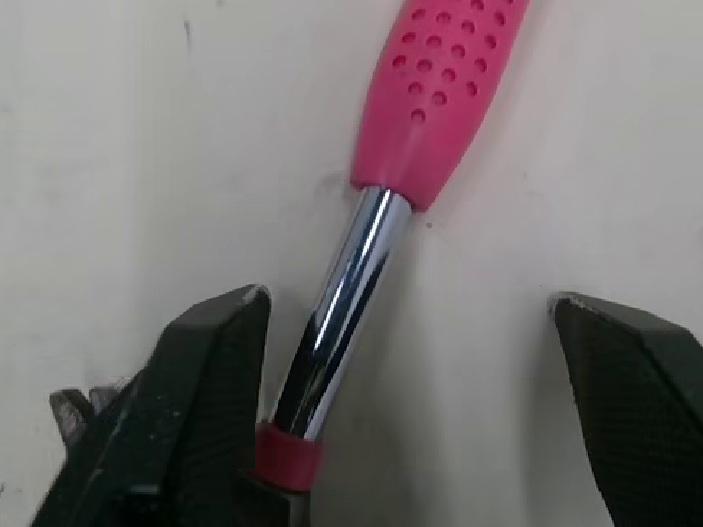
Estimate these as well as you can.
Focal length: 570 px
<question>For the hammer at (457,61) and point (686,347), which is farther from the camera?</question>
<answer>The hammer at (457,61) lies farther out.</answer>
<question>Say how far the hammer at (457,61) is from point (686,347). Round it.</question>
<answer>Close to 6 cm.</answer>
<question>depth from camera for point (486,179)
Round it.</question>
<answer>Point (486,179) sits about 11 cm away.</answer>
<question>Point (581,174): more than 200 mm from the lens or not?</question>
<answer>no</answer>
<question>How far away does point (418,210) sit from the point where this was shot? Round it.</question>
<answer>Its depth is about 10 cm.</answer>
